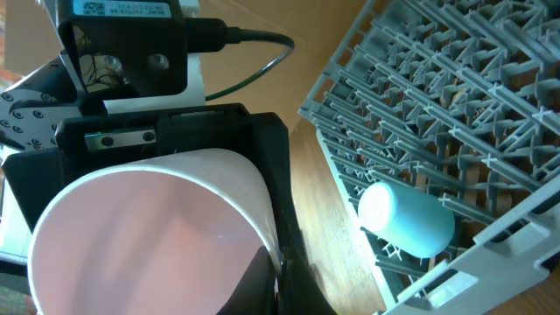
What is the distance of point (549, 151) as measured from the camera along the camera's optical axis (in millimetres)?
281

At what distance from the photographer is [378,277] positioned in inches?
14.29

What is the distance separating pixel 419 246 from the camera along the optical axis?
0.31 metres

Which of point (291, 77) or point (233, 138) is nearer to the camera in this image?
point (233, 138)

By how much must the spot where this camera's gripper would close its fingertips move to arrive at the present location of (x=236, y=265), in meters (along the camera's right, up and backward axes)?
(-0.019, -0.017, -0.040)

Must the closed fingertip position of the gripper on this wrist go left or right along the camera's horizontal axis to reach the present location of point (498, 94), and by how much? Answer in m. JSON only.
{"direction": "right", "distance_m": 0.215}

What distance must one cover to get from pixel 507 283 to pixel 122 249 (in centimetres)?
32.8

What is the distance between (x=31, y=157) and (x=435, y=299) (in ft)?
1.13

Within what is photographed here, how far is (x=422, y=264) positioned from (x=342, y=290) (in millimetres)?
181

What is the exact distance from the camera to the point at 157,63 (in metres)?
0.12

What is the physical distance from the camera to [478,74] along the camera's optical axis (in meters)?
0.36

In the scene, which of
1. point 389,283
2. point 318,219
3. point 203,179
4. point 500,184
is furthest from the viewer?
point 318,219

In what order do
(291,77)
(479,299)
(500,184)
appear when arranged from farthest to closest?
(291,77) → (500,184) → (479,299)

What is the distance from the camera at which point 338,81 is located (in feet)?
2.08

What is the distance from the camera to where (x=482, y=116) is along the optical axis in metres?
0.36

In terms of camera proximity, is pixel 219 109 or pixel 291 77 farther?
pixel 291 77

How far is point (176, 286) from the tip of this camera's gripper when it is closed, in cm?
6.3

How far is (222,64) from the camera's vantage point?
780 mm

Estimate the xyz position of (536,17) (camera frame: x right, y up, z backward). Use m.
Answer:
(0.313, 0.168, -0.341)

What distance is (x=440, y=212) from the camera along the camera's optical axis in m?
0.31

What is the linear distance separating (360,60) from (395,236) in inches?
16.73

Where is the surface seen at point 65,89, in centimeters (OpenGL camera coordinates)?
(-15.7, 5.0, -20.9)

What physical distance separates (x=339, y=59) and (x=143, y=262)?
59.3 cm

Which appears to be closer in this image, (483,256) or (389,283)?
(483,256)

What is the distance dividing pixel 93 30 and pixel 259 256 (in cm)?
10.1

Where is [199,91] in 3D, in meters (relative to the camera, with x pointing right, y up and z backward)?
(-0.043, 0.036, -0.155)

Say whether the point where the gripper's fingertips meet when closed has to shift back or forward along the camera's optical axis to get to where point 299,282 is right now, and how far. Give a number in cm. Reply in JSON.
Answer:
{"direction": "back", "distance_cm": 2.7}
